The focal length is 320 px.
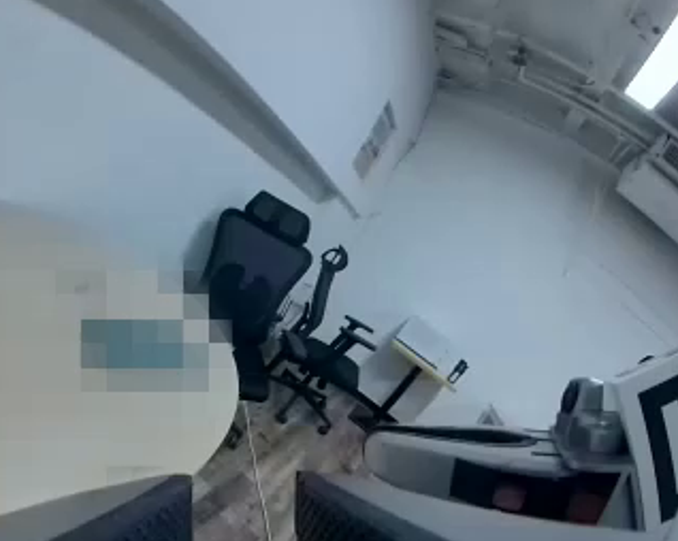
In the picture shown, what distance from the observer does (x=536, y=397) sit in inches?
129.59

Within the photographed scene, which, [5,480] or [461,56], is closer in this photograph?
[5,480]

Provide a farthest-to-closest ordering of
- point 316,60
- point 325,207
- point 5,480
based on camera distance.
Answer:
point 325,207 > point 316,60 > point 5,480

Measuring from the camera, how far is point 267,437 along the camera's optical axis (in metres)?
1.980

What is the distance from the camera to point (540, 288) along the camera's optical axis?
11.351 feet

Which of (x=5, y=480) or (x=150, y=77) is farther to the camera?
(x=150, y=77)

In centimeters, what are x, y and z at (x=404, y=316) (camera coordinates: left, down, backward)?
(-73.6, 50.1, -367.3)

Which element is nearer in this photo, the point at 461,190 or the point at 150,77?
the point at 150,77

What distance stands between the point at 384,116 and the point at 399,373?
8.578ft

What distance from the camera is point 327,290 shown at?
2.496m

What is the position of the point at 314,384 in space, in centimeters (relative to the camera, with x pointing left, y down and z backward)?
(18.8, 99.7, -271.9)

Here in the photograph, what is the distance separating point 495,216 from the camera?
3640 mm

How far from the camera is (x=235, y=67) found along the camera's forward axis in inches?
45.96

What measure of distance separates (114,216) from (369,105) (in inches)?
80.82

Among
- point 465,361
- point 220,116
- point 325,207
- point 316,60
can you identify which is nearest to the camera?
point 220,116

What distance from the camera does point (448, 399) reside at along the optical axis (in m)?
3.436

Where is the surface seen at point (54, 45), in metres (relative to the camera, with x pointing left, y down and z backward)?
(0.767, -0.722, -0.630)

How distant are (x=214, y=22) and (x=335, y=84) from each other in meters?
1.041

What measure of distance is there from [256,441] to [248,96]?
2030 millimetres

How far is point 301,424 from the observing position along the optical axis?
241.5 cm

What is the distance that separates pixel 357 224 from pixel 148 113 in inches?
114.82

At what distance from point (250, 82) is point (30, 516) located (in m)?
1.544

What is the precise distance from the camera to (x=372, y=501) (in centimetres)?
8.2
